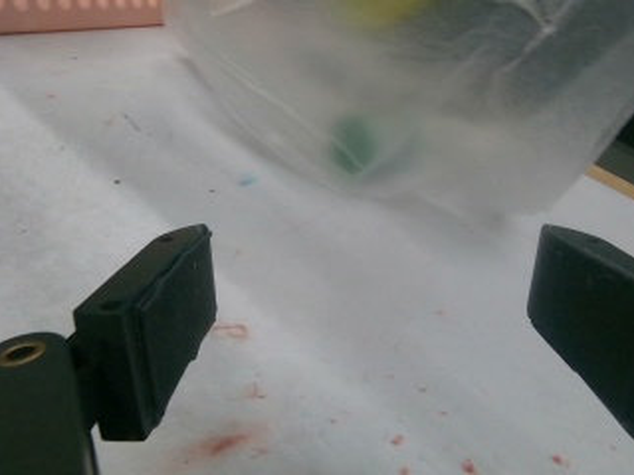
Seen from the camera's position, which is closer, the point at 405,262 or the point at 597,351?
the point at 597,351

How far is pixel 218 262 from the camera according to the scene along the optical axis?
20.1cm

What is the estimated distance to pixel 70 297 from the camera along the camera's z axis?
0.17 meters

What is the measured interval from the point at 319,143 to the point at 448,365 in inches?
6.16

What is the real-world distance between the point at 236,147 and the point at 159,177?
0.06m

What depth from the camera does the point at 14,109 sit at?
256mm

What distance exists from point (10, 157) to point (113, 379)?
0.21 meters

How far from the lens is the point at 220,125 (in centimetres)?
29.4

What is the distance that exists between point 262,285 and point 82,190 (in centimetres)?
10.3

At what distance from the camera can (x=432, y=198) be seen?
11.10 inches

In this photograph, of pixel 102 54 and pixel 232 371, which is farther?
pixel 102 54

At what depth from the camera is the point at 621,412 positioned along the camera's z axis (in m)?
0.07

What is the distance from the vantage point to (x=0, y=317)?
158 mm

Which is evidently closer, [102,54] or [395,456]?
[395,456]

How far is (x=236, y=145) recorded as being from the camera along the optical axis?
27.8cm

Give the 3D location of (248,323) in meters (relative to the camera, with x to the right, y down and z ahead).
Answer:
(-0.028, 0.035, 0.179)

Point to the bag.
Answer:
[434,97]

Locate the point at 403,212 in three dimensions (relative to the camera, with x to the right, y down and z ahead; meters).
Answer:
(0.054, -0.015, 0.264)
